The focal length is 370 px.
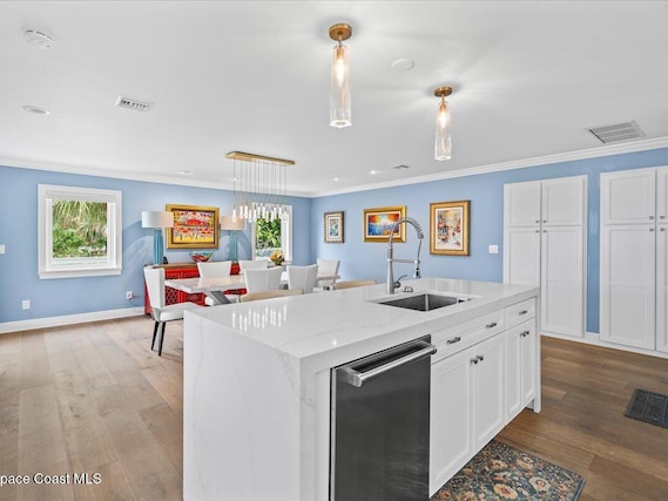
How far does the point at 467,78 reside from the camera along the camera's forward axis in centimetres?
246

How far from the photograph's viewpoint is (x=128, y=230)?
560cm

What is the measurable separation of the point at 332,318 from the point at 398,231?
5.21 metres

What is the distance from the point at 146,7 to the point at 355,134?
7.67ft

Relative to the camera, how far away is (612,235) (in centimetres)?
425

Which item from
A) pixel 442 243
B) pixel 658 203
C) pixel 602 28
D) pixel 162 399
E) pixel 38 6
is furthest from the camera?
pixel 442 243

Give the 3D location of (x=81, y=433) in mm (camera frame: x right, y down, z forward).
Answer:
(-1605, 1164, 2259)

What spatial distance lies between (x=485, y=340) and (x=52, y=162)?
18.5 ft

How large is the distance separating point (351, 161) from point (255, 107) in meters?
2.21

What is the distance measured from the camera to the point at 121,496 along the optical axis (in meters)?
1.73

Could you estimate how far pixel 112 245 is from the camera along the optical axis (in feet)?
18.0

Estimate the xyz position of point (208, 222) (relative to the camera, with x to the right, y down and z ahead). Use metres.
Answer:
(-2.25, -0.50, 6.46)

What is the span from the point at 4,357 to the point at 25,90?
2797 mm

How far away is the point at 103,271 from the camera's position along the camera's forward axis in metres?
5.33

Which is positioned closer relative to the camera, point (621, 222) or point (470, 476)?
point (470, 476)

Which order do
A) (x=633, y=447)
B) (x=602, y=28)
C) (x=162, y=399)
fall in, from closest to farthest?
(x=602, y=28) < (x=633, y=447) < (x=162, y=399)

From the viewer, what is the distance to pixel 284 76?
93.6 inches

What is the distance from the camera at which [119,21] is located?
1744mm

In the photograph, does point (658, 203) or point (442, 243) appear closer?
point (658, 203)

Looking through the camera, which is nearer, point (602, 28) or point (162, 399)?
point (602, 28)

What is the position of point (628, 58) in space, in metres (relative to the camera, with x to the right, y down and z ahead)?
(1.73, -1.13, 2.24)

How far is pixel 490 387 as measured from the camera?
2.03 meters

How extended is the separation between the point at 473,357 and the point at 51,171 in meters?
5.77
